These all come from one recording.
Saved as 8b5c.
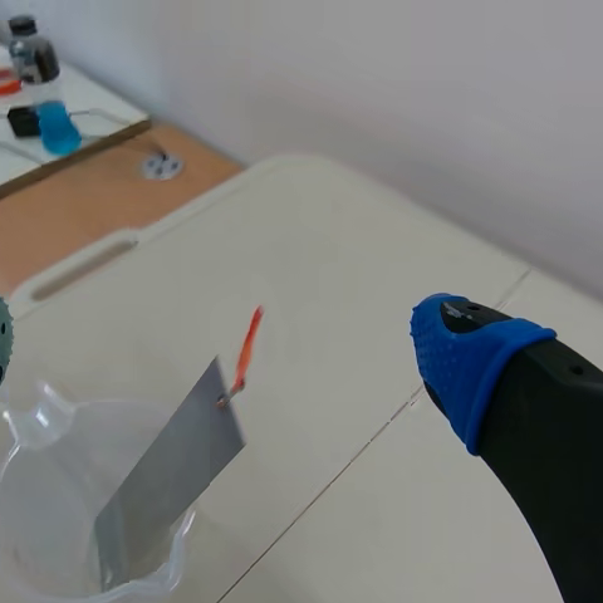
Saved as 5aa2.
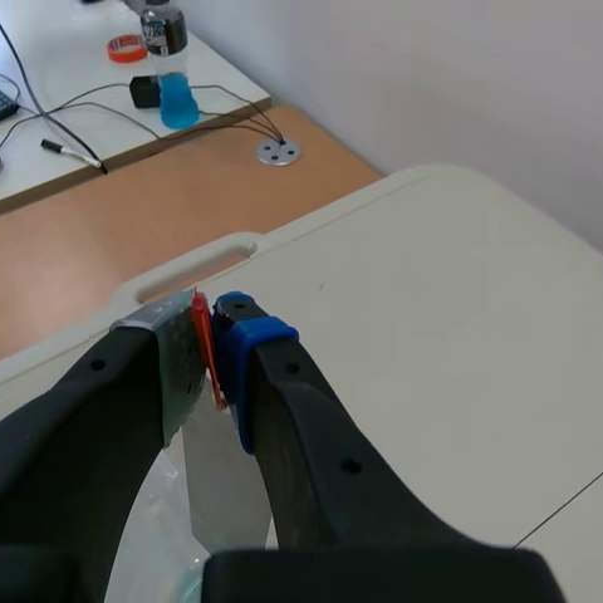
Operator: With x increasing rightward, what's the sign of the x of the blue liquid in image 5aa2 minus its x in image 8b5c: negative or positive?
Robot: Positive.
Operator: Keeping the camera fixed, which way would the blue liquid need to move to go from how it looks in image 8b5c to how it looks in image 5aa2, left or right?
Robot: Right.
